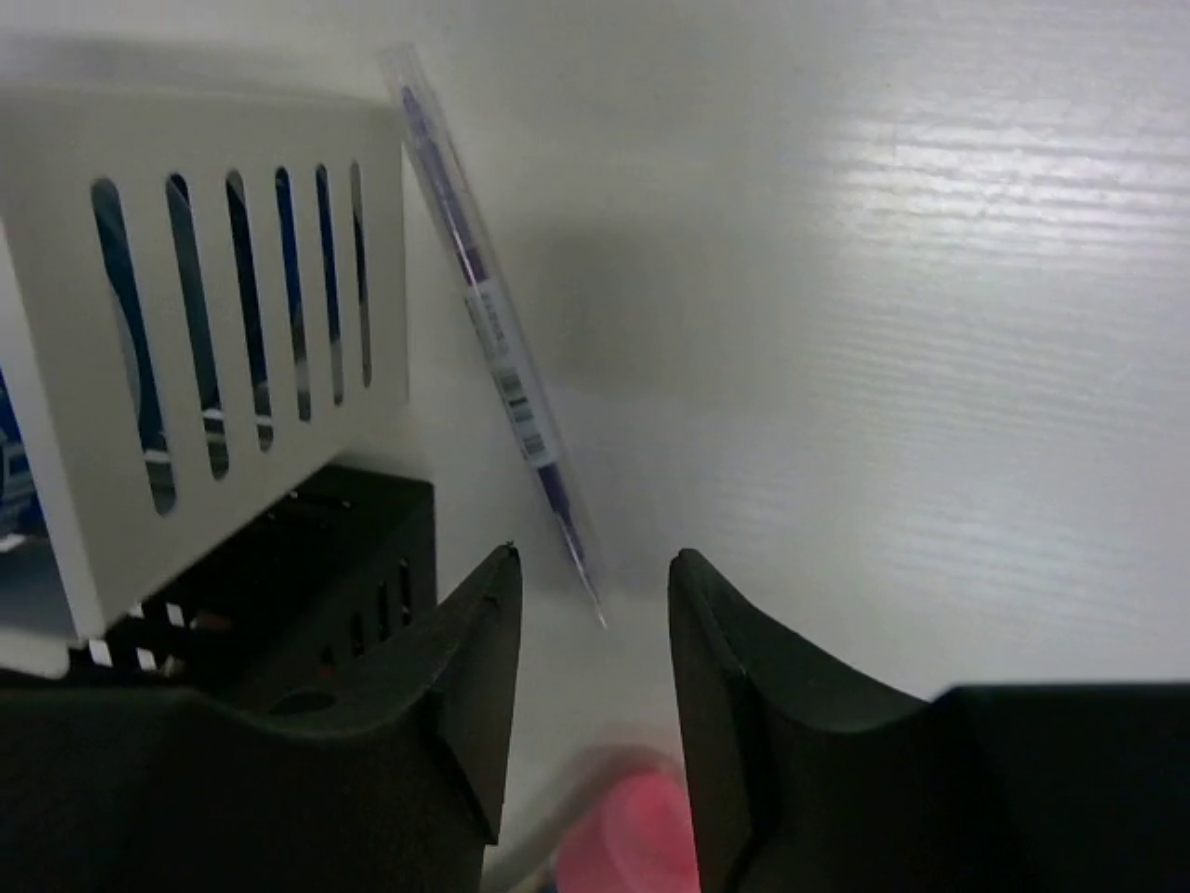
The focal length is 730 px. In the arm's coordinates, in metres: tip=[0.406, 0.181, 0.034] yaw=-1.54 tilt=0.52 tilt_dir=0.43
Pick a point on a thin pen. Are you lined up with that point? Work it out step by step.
Thin pen: pixel (488, 328)
Spot straight below the gripper: (635, 471)
Error right in the picture ≈ -0.037 m
Error up in the picture ≈ 0.037 m
Picture right, in the arm's axes = (cos(yaw), sin(yaw)) = (cos(-1.54), sin(-1.54)) = (0.031, -1.000)
Picture up, in the arm's axes = (-sin(yaw), cos(yaw)) = (1.000, 0.031)
Move = error right * picture right + error up * picture up = -0.037 * (0.031, -1.000) + 0.037 * (1.000, 0.031) = (0.036, 0.038) m
Goal = tip + move = (0.406, 0.181) + (0.036, 0.038) = (0.442, 0.219) m
Length of the move = sqrt(0.036^2 + 0.038^2) = 0.052 m
Lined up (within 0.02 m)? 0.052 >= 0.02, so no
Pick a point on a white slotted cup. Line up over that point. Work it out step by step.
White slotted cup: pixel (224, 319)
Spot straight below the gripper: (635, 471)
Error right in the picture ≈ -0.058 m
Error up in the picture ≈ 0.051 m
Picture right, in the arm's axes = (cos(yaw), sin(yaw)) = (cos(-1.54), sin(-1.54)) = (0.031, -1.000)
Picture up, in the arm's axes = (-sin(yaw), cos(yaw)) = (1.000, 0.031)
Move = error right * picture right + error up * picture up = -0.058 * (0.031, -1.000) + 0.051 * (1.000, 0.031) = (0.049, 0.060) m
Goal = tip + move = (0.406, 0.181) + (0.049, 0.060) = (0.455, 0.241) m
Length of the move = sqrt(0.049^2 + 0.060^2) = 0.077 m
Lined up to begin with (within 0.02 m)? 0.077 >= 0.02, so no
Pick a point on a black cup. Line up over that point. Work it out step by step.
Black cup: pixel (307, 577)
Spot straight below the gripper: (635, 471)
Error right in the picture ≈ -0.064 m
Error up in the picture ≈ -0.010 m
Picture right, in the arm's axes = (cos(yaw), sin(yaw)) = (cos(-1.54), sin(-1.54)) = (0.031, -1.000)
Picture up, in the arm's axes = (-sin(yaw), cos(yaw)) = (1.000, 0.031)
Move = error right * picture right + error up * picture up = -0.064 * (0.031, -1.000) + (-0.010) * (1.000, 0.031) = (-0.012, 0.064) m
Goal = tip + move = (0.406, 0.181) + (-0.012, 0.064) = (0.394, 0.245) m
Length of the move = sqrt((-0.012)^2 + 0.064^2) = 0.065 m
Lined up to begin with (within 0.02 m)? 0.065 >= 0.02, so no
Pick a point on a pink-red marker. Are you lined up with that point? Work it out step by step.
Pink-red marker: pixel (623, 843)
Spot straight below the gripper: (635, 471)
Error right in the picture ≈ 0.003 m
Error up in the picture ≈ -0.103 m
Picture right, in the arm's axes = (cos(yaw), sin(yaw)) = (cos(-1.54), sin(-1.54)) = (0.031, -1.000)
Picture up, in the arm's axes = (-sin(yaw), cos(yaw)) = (1.000, 0.031)
Move = error right * picture right + error up * picture up = 0.003 * (0.031, -1.000) + (-0.103) * (1.000, 0.031) = (-0.103, -0.006) m
Goal = tip + move = (0.406, 0.181) + (-0.103, -0.006) = (0.303, 0.175) m
Length of the move = sqrt((-0.103)^2 + (-0.006)^2) = 0.103 m
Lined up (within 0.02 m)? 0.103 >= 0.02, so no
